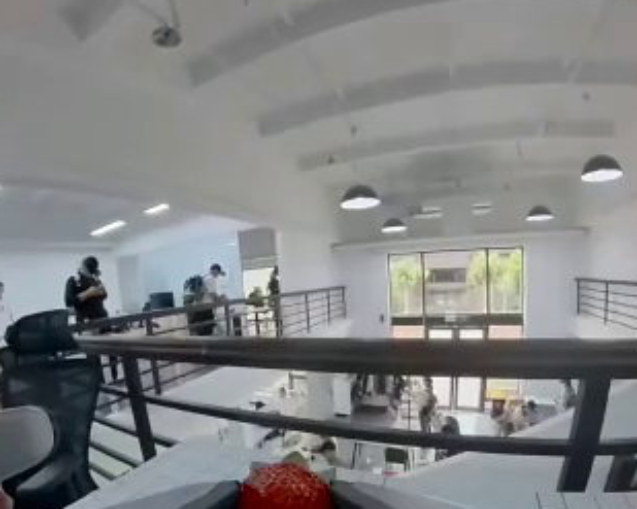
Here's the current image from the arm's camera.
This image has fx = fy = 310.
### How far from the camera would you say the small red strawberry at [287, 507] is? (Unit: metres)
0.08

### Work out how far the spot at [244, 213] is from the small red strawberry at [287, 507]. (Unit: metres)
4.48

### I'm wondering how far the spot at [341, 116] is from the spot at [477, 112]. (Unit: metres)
1.93

